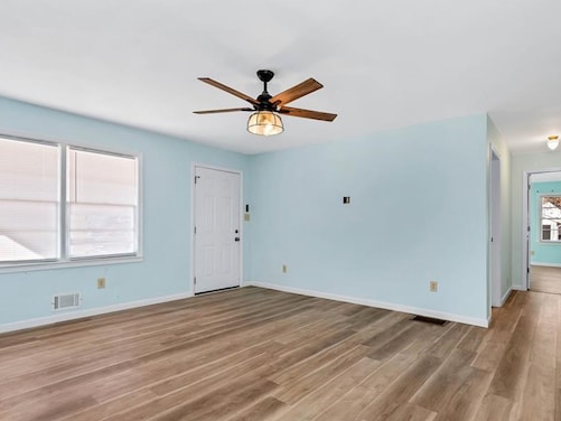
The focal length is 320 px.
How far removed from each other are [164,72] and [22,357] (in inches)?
110

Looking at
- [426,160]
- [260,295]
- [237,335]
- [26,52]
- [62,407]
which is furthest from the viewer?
[260,295]

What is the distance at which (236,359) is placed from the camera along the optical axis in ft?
9.34

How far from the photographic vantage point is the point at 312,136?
489cm

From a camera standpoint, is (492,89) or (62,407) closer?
(62,407)

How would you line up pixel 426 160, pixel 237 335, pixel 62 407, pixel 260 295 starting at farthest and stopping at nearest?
pixel 260 295 > pixel 426 160 > pixel 237 335 > pixel 62 407

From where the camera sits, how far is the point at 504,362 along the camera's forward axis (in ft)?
8.77

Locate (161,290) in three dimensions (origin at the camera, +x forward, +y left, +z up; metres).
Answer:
(4.96, 1.77, -1.21)

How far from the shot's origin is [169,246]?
509cm

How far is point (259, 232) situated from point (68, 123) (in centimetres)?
331

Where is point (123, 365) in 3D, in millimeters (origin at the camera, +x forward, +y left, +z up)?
(2774, 1312, -1311)

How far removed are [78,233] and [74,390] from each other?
2356 mm

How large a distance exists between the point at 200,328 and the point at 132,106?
2631 millimetres

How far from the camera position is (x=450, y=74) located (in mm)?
2770

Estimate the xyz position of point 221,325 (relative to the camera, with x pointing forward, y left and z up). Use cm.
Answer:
(383, 69, -136)

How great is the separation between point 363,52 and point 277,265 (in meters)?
4.11

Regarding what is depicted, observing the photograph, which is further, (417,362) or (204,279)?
(204,279)

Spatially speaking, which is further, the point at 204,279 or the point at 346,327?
the point at 204,279

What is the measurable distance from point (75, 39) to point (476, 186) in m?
4.09

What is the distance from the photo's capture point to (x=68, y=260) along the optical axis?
4.10 meters

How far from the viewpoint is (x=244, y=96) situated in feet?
8.41

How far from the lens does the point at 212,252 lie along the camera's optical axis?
5.70 m

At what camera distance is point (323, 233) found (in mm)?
5225
